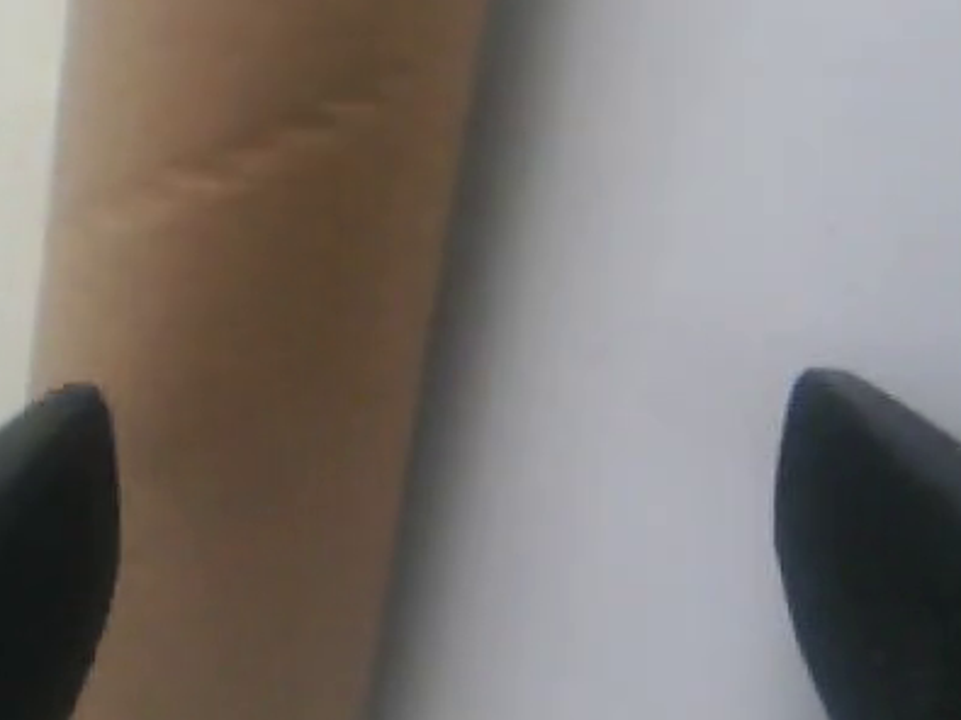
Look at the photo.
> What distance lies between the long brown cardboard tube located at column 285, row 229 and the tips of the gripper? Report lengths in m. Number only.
0.042
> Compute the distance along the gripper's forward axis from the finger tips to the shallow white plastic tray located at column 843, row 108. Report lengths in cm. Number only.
2.8
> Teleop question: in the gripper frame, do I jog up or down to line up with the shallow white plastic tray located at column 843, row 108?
up
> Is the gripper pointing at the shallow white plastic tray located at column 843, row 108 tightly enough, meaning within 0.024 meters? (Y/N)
N
